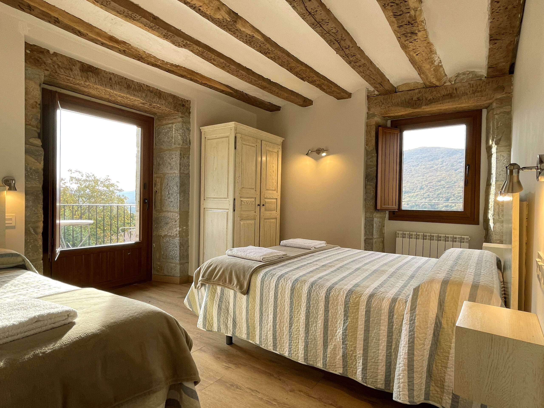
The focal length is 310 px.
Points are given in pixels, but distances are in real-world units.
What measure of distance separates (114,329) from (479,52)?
3638 millimetres

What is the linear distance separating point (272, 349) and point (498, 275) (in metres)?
1.37

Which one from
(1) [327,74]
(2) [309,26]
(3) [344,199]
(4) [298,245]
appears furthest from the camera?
(3) [344,199]

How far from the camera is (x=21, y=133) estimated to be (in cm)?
249

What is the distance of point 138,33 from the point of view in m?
2.73

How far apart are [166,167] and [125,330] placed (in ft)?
10.2

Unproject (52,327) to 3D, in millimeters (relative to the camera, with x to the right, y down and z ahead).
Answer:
(-722, 407, 1031)

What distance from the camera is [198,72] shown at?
11.7 ft

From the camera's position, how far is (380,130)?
3939mm

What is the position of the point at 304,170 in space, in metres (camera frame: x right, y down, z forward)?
(0.47, -0.49, 4.52)

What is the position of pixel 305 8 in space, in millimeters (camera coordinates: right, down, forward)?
(234, -1359, 2178)

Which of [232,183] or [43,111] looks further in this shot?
[232,183]

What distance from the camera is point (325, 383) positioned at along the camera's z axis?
6.14ft

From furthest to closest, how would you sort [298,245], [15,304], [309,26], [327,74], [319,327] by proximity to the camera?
1. [327,74]
2. [298,245]
3. [309,26]
4. [319,327]
5. [15,304]

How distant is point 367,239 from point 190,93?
9.54ft

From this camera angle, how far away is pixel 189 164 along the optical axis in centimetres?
397

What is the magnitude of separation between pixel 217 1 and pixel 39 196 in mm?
2202

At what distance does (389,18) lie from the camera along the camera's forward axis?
2.23m

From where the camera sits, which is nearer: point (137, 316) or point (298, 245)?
point (137, 316)

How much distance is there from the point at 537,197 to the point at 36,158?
342 centimetres

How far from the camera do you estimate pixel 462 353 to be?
0.93m

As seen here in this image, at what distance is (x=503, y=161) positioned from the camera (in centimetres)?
319
